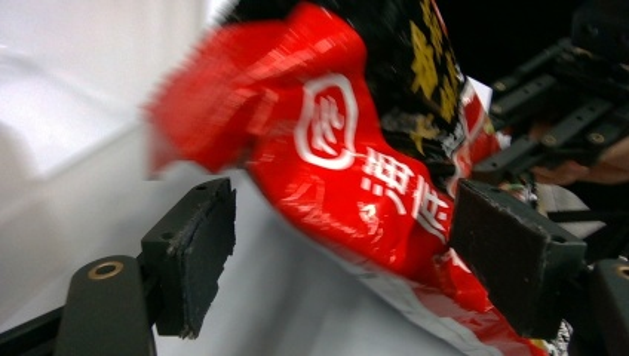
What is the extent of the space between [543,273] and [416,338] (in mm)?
105

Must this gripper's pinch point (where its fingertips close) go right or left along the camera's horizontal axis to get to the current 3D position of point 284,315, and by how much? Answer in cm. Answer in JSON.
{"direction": "left", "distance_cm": 2.3}

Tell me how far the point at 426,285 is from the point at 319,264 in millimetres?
78

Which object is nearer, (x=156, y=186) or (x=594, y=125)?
(x=156, y=186)

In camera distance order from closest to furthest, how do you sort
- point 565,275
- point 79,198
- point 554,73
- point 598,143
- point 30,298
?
point 565,275 → point 30,298 → point 79,198 → point 598,143 → point 554,73

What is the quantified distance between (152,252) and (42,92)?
6.56 inches

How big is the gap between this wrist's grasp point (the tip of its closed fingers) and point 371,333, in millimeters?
75

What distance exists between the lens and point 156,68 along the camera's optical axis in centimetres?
15.9

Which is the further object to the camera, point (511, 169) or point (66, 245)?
point (511, 169)

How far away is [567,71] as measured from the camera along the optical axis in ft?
0.682

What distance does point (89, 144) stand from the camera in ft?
0.530

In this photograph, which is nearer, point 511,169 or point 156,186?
point 156,186

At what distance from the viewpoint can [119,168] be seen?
0.157 m

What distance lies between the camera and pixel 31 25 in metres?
0.166

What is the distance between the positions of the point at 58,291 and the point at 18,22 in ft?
0.474

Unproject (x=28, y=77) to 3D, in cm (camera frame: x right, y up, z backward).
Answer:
(-15.5, 5.5, -17.4)

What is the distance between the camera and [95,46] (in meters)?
0.164

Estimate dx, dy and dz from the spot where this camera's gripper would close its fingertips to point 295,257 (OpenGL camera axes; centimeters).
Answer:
(-1.9, -3.2, -4.6)

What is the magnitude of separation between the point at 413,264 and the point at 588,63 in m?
0.213

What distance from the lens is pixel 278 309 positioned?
14.0 centimetres

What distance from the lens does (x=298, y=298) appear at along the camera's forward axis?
0.147 meters

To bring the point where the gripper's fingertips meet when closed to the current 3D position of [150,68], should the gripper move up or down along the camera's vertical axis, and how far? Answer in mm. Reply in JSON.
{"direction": "up", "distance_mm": 62}

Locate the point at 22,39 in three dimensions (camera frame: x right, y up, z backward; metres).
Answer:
(-0.157, 0.075, -0.172)

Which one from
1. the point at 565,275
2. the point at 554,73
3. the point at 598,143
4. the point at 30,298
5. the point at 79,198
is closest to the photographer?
the point at 565,275

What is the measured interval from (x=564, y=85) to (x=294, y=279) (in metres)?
0.214

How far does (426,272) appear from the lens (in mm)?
91

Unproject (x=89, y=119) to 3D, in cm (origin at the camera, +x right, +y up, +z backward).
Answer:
(-12.1, 3.2, -17.2)
